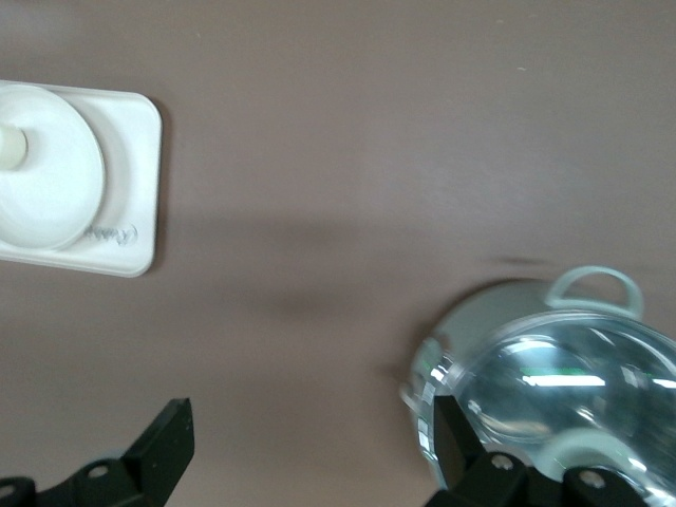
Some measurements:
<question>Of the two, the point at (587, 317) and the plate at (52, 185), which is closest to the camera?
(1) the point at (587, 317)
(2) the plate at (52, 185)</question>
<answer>1</answer>
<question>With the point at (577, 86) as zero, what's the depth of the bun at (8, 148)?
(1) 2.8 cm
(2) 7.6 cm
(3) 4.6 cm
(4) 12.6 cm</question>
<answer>2</answer>
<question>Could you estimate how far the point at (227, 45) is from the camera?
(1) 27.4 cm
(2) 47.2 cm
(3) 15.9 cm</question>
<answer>2</answer>
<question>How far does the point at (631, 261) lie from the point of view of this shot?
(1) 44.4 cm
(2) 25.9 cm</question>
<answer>1</answer>
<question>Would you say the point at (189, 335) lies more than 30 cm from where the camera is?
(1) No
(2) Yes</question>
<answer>2</answer>
